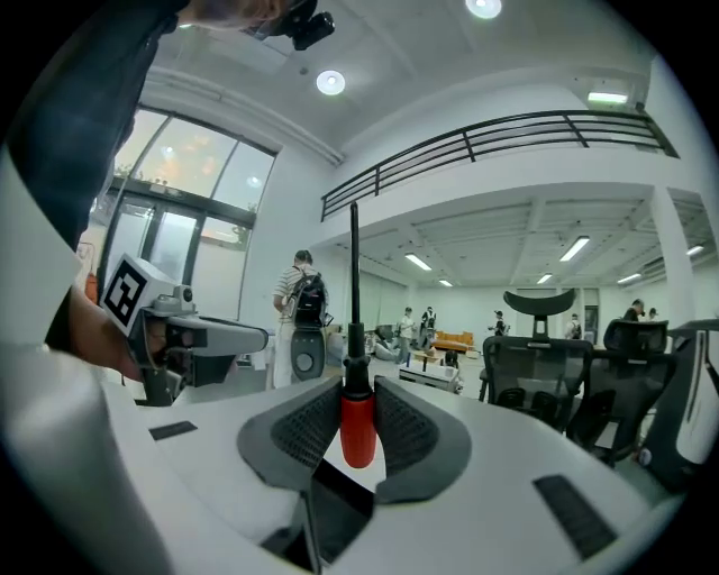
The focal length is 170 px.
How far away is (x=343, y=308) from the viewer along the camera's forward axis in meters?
4.393

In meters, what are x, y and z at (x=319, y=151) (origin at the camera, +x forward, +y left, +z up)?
(3.374, 0.941, 3.405)

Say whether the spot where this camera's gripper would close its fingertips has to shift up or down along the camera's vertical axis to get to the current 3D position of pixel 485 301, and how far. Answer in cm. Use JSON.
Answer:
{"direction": "down", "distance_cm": 32.2}

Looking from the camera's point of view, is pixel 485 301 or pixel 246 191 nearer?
pixel 246 191

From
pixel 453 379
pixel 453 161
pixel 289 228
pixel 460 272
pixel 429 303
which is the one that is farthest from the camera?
pixel 429 303

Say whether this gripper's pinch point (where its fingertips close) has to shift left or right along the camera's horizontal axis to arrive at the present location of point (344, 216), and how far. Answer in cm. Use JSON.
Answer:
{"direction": "left", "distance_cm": 25.0}

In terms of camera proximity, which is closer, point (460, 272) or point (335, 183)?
point (335, 183)

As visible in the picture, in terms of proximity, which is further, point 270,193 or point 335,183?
point 335,183

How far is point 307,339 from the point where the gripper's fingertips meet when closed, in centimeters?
146.6

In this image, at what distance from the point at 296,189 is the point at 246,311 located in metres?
2.767

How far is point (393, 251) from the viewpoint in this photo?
4.030 meters

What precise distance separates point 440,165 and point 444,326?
560.8 centimetres

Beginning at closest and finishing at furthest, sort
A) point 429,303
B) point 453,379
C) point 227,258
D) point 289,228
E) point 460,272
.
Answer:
point 453,379 → point 227,258 → point 289,228 → point 460,272 → point 429,303

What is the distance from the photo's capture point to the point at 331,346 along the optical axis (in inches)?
151.95

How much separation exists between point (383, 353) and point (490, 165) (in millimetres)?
5050

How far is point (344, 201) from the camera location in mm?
3286

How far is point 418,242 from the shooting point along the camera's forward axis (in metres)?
3.136

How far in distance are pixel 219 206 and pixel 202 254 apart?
0.956 metres

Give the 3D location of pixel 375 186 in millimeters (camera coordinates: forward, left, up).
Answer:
(2662, -302, 1808)

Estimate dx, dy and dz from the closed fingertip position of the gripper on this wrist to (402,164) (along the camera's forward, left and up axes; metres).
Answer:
(2.254, -0.736, 2.136)

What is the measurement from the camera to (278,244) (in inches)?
123.31

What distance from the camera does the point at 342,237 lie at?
3.088m

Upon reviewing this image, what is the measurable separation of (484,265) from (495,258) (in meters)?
0.543

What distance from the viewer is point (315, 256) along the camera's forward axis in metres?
3.729

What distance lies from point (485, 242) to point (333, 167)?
4.075 metres

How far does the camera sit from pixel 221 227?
2.564 meters

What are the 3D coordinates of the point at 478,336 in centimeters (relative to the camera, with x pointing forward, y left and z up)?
(522.7, -428.0, -162.5)
